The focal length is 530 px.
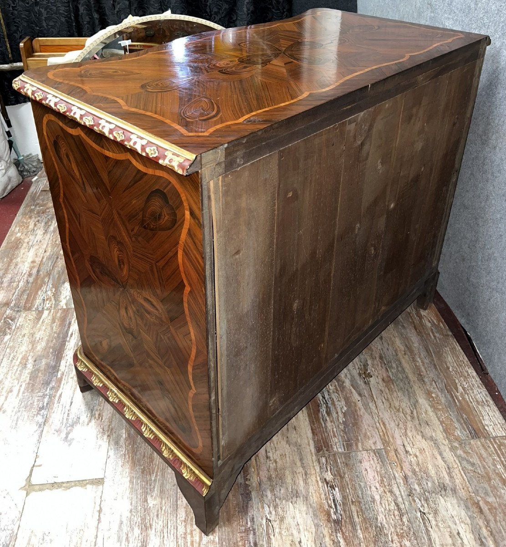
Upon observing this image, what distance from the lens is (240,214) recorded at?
823 mm

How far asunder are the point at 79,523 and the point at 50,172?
757 mm

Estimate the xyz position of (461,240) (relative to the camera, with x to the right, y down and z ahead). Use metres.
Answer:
(0.64, -0.10, 1.64)

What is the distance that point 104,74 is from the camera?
3.33ft

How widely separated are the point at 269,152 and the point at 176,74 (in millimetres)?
330

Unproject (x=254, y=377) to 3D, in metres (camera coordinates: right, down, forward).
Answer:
(0.00, 0.21, 1.06)

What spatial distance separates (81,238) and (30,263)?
104cm

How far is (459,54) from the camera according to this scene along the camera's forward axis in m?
1.20

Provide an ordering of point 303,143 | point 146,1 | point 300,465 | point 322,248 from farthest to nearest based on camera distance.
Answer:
point 146,1, point 300,465, point 322,248, point 303,143

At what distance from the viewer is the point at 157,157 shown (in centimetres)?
73

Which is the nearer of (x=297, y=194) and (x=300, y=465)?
(x=297, y=194)

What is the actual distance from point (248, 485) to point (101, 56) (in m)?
1.61

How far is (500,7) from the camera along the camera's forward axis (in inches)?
51.4

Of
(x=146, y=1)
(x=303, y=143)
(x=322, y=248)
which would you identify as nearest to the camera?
(x=303, y=143)

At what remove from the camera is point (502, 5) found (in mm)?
1300

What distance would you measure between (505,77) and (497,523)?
3.47 feet

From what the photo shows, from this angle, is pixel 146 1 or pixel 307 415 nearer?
pixel 307 415

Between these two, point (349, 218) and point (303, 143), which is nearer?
point (303, 143)

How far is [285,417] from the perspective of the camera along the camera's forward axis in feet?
4.07

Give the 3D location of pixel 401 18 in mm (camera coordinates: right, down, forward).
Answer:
(497, -848, 1780)

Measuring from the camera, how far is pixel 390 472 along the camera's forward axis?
1.28 m

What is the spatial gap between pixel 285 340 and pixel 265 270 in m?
0.23

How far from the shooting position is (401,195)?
4.13 ft
